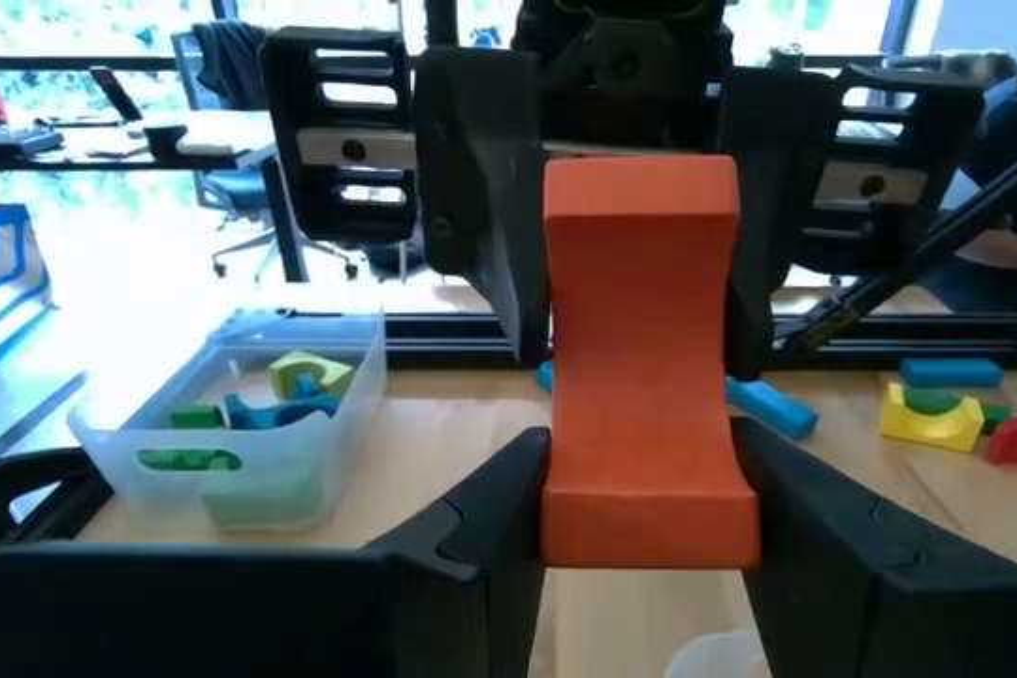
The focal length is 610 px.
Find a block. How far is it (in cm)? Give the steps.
Location: (641, 358)
Opposite edges: (651, 157), (651, 567)
Size in pixels = 567 − 157 = 410 px
Real size ≈ 6.1 cm
Distance = focal length × real size ÷ size in pixels = 610 × 6.1 ÷ 410 = 9.1 cm
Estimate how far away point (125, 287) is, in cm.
273.3
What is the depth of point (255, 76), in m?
2.598
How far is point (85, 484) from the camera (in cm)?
37.7
